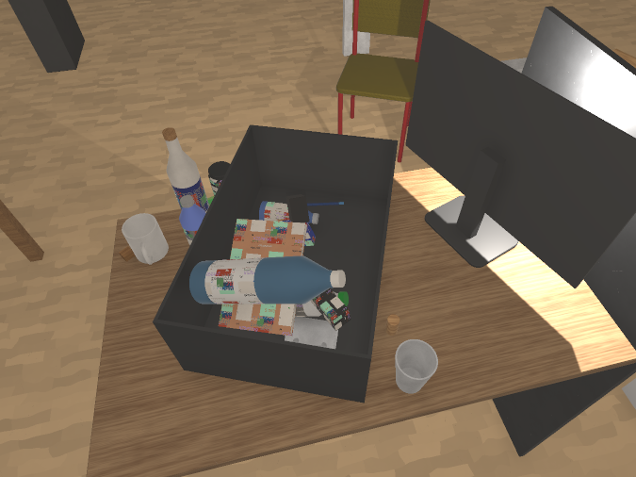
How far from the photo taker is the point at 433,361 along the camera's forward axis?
0.868 m

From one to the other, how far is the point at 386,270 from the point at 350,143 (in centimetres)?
34.6

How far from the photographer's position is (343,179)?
4.085 feet

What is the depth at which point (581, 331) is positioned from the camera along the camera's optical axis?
0.999m

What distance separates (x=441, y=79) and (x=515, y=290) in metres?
0.554

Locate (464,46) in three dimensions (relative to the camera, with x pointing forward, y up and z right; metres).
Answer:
(0.929, 0.422, 0.321)

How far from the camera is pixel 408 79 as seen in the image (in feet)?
7.890

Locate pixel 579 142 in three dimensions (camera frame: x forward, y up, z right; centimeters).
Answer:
(79.1, 17.9, 49.0)

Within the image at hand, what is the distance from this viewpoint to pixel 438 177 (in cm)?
133.5

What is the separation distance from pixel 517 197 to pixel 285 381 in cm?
66.0

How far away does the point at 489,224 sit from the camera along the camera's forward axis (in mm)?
1196

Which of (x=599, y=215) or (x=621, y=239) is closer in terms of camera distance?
(x=599, y=215)

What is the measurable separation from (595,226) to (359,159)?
1.912 ft

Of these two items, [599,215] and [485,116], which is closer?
[599,215]

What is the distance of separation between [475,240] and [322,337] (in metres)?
0.522

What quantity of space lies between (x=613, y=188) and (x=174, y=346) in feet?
2.897

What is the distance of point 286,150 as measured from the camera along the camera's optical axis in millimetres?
1202

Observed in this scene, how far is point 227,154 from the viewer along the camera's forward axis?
2.742 m

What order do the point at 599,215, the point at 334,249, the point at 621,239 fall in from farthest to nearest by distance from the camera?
the point at 334,249
the point at 621,239
the point at 599,215

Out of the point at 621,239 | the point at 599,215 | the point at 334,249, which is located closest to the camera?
the point at 599,215

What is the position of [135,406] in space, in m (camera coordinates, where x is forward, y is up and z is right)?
(0.925, -0.350, -0.381)

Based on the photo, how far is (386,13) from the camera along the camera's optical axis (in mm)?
2366
